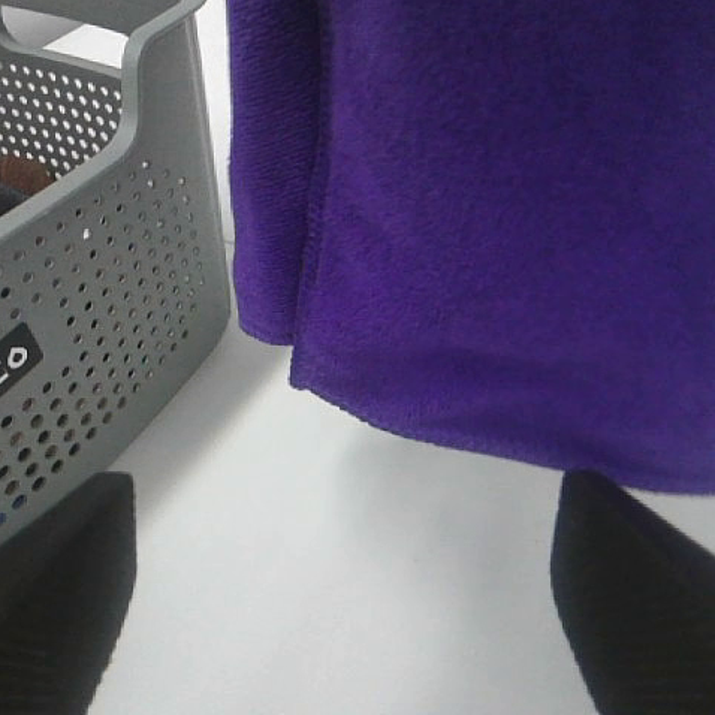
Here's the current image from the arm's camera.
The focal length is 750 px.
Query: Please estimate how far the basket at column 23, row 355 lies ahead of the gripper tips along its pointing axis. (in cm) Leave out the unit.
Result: 16.4
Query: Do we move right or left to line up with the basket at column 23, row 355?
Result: left
